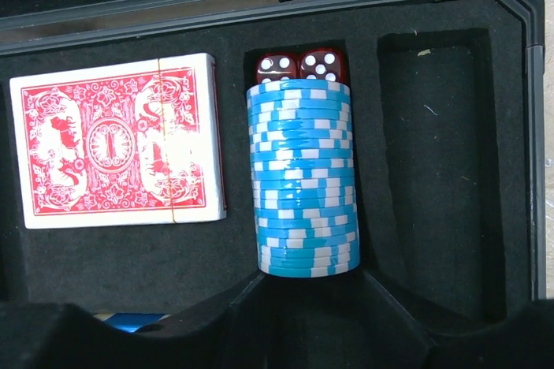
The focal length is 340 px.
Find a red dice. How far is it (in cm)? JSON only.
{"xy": [277, 65], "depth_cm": 13.1}
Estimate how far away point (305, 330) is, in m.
0.137
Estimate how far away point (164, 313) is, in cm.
14.6
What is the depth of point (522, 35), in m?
0.119
